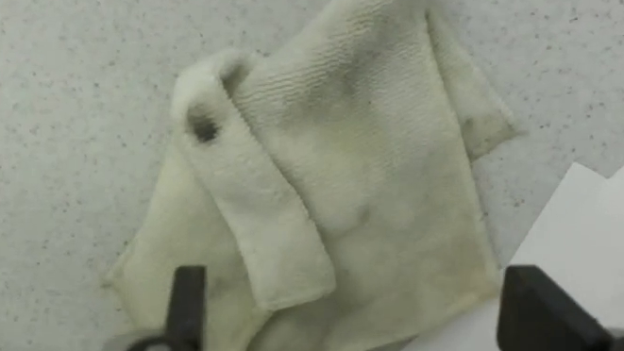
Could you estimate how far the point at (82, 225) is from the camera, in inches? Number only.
12
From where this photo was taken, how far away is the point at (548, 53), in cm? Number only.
30
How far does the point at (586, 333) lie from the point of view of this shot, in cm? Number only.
14
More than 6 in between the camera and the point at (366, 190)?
yes
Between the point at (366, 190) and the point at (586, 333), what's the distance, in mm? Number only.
179
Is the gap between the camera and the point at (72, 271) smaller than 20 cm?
no
